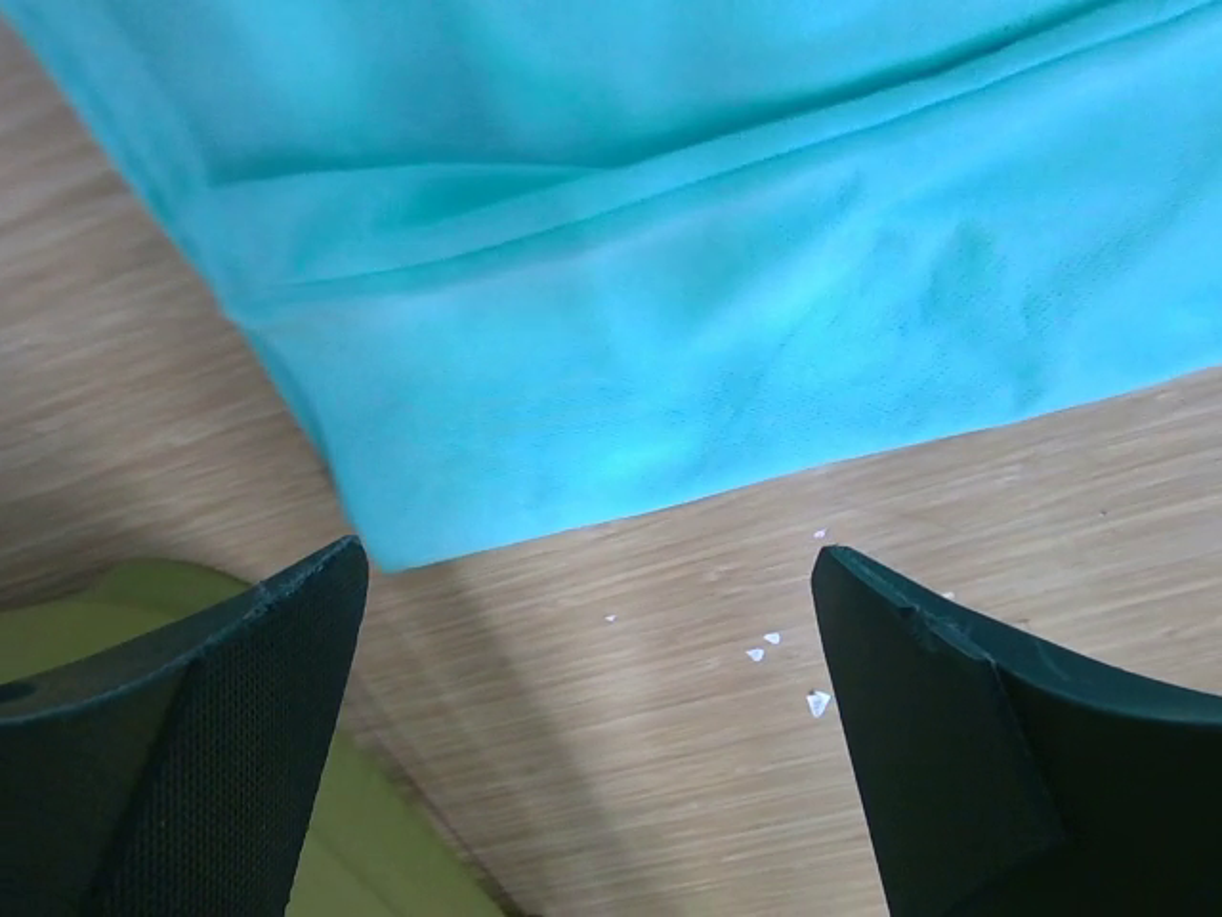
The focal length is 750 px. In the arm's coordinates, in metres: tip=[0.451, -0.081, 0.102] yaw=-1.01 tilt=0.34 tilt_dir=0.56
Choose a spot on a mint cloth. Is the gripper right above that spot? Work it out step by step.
Mint cloth: pixel (562, 262)
Going straight down, the gripper lands at: (597, 377)
Offset right in the image ≈ -0.009 m
Offset up in the image ≈ 0.034 m
Image right, in the arm's axes = (cos(yaw), sin(yaw)) = (cos(-1.01), sin(-1.01)) = (0.532, -0.847)
Image up, in the arm's axes = (-sin(yaw), cos(yaw)) = (0.847, 0.532)
Move = offset right · image right + offset up · image up = -0.009 · (0.532, -0.847) + 0.034 · (0.847, 0.532) = (0.024, 0.026) m
Target = tip + move = (0.451, -0.081) + (0.024, 0.026) = (0.475, -0.055) m
Length of the move = √(0.024² + 0.026²) = 0.035 m
Lined up (within 0.02 m)? 0.035 ≥ 0.02, so no
